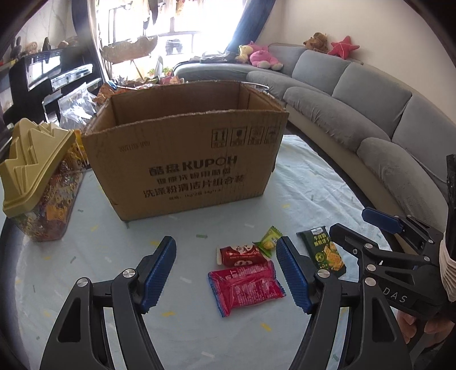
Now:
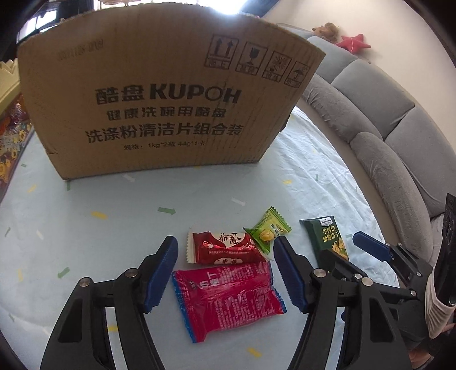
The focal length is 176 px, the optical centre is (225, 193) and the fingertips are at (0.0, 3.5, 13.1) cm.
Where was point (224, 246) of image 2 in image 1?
[239, 253]
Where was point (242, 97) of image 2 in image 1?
[239, 159]
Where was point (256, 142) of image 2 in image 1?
[256, 183]
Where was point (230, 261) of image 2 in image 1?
[244, 262]
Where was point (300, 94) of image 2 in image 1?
[278, 145]
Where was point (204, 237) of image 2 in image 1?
[227, 249]
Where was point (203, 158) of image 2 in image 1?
[221, 199]
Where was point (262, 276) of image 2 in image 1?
[266, 271]
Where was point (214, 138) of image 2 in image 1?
[226, 186]
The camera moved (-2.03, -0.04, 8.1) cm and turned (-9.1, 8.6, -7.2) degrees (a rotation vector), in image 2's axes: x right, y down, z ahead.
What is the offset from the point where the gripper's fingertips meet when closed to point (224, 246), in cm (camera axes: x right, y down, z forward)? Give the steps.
Match in image 1: (239, 253)
Lens distortion: too large to triangulate
Estimated depth: about 12.1 cm
Right of the camera: about -0.1 cm
Down from the camera: about 3.8 cm
Offset = (right, down, depth) - fingertips = (-0.1, 3.8, 12.1) - (0.0, 3.5, 13.1) = (-0.1, 0.3, -1.0) cm
If I closed now, would that point be between the fingertips? yes
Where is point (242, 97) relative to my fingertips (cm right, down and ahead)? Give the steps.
Match in image 1: (239, 159)
Lens distortion: too large to triangulate
Estimated depth: about 11.7 cm
Right of the camera: about 1.3 cm
Down from the camera: about -7.2 cm
Offset = (right, down, depth) - fingertips = (1.3, -7.2, 11.7) - (0.0, 3.5, 13.1) = (1.3, -10.7, -1.4) cm
If I closed now, would that point be between the fingertips? no
